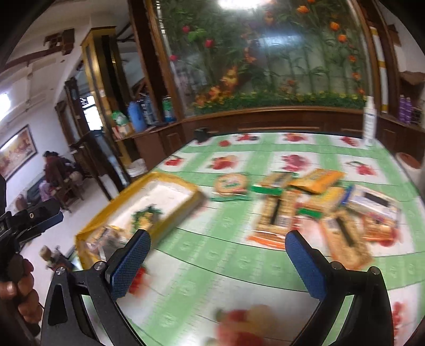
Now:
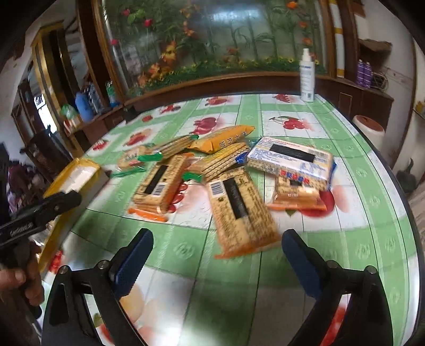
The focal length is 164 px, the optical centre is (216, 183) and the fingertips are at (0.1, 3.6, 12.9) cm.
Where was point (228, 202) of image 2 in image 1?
[341, 235]
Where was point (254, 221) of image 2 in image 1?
[358, 249]
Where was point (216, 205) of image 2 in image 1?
[332, 236]
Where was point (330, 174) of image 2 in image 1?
[398, 216]
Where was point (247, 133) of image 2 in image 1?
[340, 178]
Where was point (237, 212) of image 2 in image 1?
[347, 242]
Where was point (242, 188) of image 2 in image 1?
[347, 224]
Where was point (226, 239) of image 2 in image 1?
[344, 261]
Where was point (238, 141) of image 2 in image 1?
[336, 185]
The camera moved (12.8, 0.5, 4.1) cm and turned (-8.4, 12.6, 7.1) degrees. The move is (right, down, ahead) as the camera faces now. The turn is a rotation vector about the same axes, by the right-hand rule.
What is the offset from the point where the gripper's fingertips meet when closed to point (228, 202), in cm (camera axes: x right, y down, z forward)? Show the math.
Same point in image 1: (341, 235)
Lens distortion: too large to triangulate
Depth ≈ 17.6 cm
Right of the camera = (x − centre x) × depth / focal length = (228 − 216) × 17.6 / 164 = 1.3 cm
Down from the camera = (y − centre y) × depth / focal length = (202 − 183) × 17.6 / 164 = 2.0 cm
Offset = (right, down, depth) − fingertips = (1.3, 2.0, 17.6) − (0.1, 3.6, 12.9) = (1.2, -1.6, 4.7) cm
Would closing now pinch that exact spot? no
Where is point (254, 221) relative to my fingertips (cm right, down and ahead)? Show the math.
Same point in image 1: (358, 249)
Lens distortion: too large to triangulate
Depth ≈ 15.3 cm
Right of the camera ≈ 3.6 cm
Down from the camera ≈ 3.7 cm
Offset = (right, down, depth) − fingertips = (3.6, 3.7, 15.3) − (0.1, 3.6, 12.9) = (3.5, 0.1, 2.4) cm
Would closing now pinch that exact spot? no
